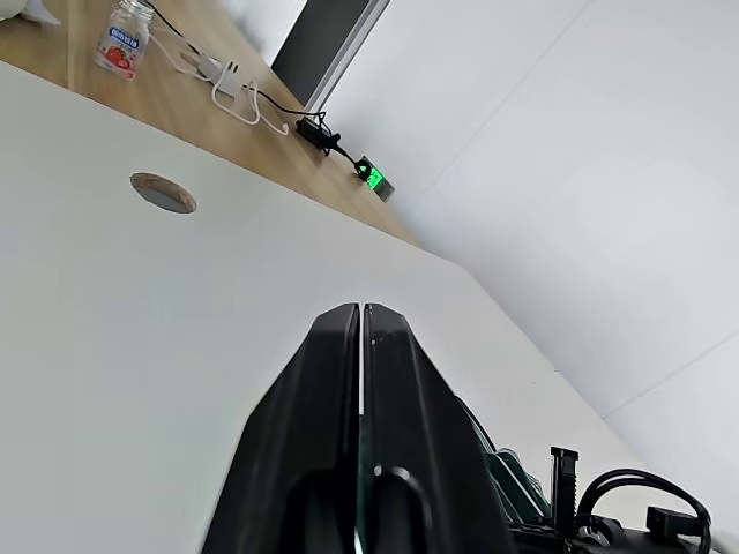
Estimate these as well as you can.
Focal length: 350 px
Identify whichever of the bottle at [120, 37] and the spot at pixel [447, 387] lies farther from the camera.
The more distant is the bottle at [120, 37].
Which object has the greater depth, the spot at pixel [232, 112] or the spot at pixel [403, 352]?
The spot at pixel [232, 112] is further away.
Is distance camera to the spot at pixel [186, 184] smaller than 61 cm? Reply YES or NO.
YES
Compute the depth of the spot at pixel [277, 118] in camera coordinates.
71.3 cm or so.
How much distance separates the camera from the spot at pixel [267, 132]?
I'd estimate 59.2 cm.
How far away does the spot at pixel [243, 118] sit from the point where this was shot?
Depth: 55.3 cm.
